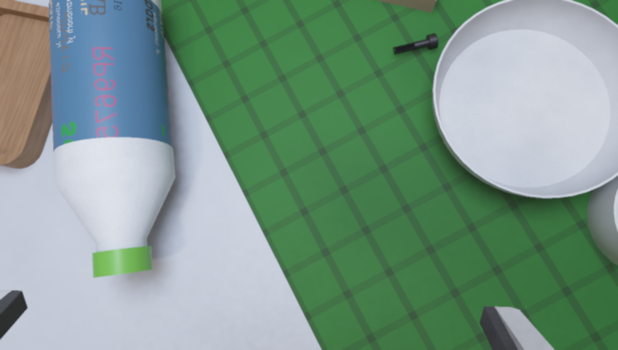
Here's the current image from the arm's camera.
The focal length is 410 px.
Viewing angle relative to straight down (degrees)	10
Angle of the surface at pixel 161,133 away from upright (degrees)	12
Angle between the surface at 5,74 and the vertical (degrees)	90
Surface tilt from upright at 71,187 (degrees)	55
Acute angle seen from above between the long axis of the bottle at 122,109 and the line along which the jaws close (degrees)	80
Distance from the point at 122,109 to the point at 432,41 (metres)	0.185
